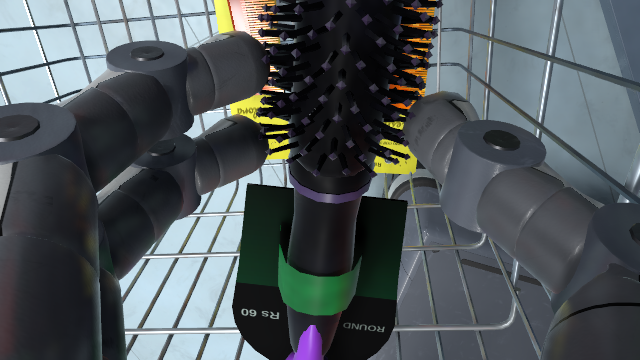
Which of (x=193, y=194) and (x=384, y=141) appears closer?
(x=193, y=194)

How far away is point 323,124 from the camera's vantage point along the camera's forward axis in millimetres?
115

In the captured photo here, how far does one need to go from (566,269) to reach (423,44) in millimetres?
61

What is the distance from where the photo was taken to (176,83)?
0.099m

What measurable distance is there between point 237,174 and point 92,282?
0.220 ft

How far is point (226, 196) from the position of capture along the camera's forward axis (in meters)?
1.053

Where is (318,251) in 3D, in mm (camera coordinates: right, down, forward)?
(0, 22, 150)

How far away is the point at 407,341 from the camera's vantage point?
85.4 centimetres

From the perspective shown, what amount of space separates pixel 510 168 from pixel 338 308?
0.090 metres

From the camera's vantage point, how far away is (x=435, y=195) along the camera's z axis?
786 millimetres

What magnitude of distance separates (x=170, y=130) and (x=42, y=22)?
988 millimetres

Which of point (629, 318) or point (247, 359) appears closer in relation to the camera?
point (629, 318)

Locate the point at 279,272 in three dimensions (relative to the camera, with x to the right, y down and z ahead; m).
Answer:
(-0.014, 0.033, 0.172)

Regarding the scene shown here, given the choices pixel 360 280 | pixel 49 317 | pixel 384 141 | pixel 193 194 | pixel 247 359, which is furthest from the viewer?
pixel 247 359

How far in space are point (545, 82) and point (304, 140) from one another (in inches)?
6.26

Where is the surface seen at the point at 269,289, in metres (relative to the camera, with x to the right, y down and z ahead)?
(-0.020, 0.044, 0.196)

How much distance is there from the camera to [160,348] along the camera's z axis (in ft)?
4.173

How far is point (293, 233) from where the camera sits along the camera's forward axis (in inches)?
6.08

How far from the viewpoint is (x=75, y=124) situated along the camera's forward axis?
0.076 m

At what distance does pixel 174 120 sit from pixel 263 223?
80 millimetres

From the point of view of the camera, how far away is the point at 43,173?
6.7cm

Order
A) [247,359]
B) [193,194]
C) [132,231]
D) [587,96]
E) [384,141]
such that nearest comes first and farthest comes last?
1. [132,231]
2. [193,194]
3. [384,141]
4. [587,96]
5. [247,359]
